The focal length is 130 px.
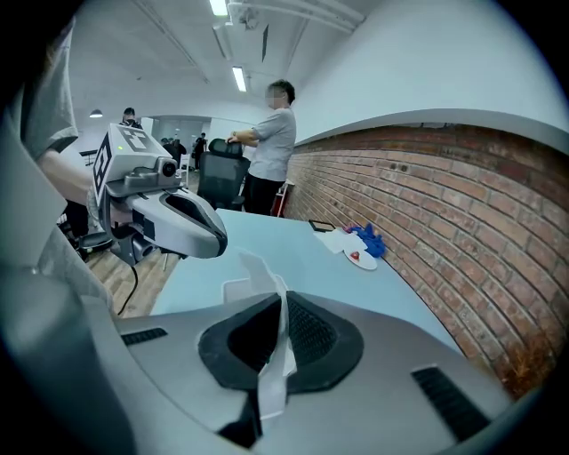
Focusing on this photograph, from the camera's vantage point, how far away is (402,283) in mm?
422

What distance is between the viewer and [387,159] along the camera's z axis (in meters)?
0.596

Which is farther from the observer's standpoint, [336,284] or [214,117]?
[214,117]

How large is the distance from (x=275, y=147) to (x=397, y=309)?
1.209m

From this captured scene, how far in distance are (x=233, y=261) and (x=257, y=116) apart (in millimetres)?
4626

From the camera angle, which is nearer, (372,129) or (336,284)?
(336,284)

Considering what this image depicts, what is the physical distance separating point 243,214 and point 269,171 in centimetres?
59.9

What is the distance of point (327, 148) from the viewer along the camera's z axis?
1.270 metres

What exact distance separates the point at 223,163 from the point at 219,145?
17.8 centimetres

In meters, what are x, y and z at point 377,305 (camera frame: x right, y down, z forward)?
(0.262, 0.230, 0.312)

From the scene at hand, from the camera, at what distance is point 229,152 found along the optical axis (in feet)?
3.682

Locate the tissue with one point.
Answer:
(275, 364)

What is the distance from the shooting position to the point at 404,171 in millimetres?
495

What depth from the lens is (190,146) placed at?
3.768 meters

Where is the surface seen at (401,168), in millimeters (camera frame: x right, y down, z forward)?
(566, -284, 514)

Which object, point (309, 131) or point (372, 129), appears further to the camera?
point (309, 131)

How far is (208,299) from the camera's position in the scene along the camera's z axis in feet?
0.743

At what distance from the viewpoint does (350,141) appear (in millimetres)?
912
